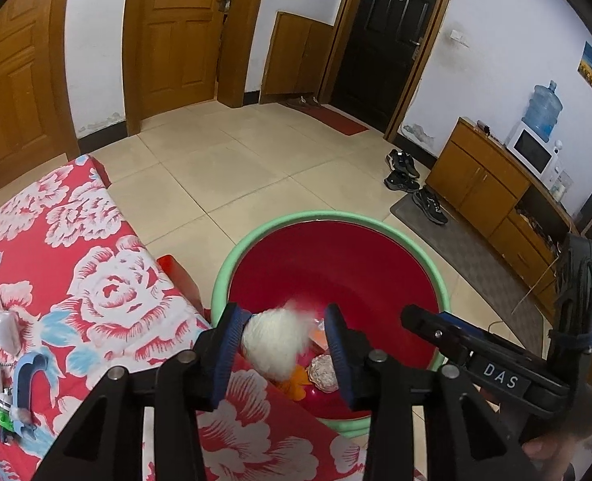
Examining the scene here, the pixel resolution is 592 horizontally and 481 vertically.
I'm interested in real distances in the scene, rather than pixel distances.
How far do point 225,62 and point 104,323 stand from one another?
2.160 metres

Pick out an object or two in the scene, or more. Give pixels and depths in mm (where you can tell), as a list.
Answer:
- wooden cabinet (490,189): 1141 mm
- crumpled cream paper ball (277,346)
- red flowered cloth (87,261): 159 mm

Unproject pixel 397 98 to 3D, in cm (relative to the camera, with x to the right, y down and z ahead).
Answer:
(95.1, -131.8, 189.2)

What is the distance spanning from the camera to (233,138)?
4.733 ft

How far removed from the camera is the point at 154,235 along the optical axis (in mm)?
847

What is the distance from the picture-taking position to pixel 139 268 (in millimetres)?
170

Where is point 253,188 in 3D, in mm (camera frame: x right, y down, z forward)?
(-199, -249, 1150)

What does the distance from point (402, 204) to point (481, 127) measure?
94.6 centimetres

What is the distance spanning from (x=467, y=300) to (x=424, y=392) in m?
1.228

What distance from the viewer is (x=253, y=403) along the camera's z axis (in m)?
0.128

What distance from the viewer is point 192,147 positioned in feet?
4.232

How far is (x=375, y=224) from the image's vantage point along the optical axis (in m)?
0.293

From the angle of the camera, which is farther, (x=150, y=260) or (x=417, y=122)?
(x=417, y=122)

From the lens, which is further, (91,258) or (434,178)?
(434,178)

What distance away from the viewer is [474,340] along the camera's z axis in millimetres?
95

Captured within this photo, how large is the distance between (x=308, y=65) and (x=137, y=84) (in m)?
1.559

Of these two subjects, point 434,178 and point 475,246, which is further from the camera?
point 434,178

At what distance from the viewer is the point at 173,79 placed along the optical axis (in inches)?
56.49
